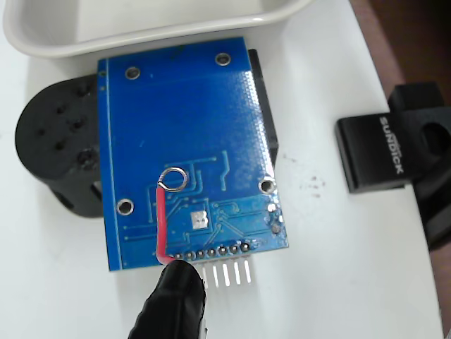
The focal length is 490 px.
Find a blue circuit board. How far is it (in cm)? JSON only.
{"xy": [188, 114], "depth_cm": 25.8}
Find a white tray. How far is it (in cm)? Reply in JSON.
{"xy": [47, 28], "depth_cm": 32.5}
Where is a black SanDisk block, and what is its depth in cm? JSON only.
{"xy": [387, 148], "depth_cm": 31.6}
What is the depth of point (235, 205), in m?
0.238
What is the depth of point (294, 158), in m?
0.325
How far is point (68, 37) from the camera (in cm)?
35.3
